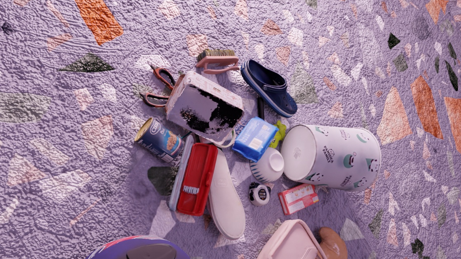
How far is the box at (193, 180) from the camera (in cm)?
100.4
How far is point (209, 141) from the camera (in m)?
1.13
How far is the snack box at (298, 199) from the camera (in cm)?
126.6
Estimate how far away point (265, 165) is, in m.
1.17
